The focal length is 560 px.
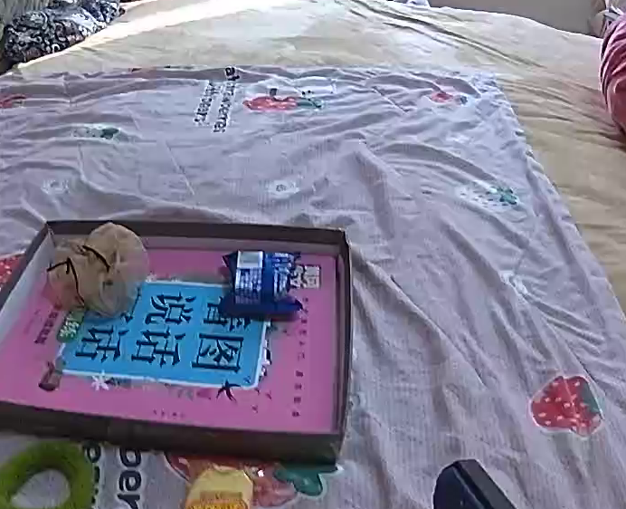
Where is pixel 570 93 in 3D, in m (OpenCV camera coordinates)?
(0.516, -0.318, 0.983)

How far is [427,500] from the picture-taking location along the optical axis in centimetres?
33.4

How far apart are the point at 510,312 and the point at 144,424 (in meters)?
0.325

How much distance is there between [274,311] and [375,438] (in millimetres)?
143

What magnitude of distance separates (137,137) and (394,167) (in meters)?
0.340

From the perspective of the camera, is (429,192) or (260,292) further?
(429,192)

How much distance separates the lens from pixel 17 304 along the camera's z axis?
453 mm

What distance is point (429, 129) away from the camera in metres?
0.756

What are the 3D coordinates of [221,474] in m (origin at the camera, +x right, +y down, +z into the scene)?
(-0.054, 0.135, 0.321)

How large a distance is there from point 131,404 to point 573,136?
0.767m

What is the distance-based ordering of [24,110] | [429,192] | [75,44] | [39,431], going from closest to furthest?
[39,431] → [429,192] → [24,110] → [75,44]

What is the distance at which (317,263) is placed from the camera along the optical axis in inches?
20.50

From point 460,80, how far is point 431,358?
2.131ft

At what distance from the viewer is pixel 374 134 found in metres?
0.729

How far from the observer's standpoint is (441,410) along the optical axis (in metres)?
0.392

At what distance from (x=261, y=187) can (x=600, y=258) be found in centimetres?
39.0

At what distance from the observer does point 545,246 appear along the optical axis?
0.560 m

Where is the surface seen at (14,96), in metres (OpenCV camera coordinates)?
(-0.509, -0.292, 0.850)

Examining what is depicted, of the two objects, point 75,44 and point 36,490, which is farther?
point 75,44

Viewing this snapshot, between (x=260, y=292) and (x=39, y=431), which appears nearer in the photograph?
(x=39, y=431)

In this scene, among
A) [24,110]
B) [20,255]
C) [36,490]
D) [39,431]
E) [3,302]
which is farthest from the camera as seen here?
[24,110]

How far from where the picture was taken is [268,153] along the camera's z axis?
674 millimetres

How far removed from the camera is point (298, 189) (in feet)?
2.004
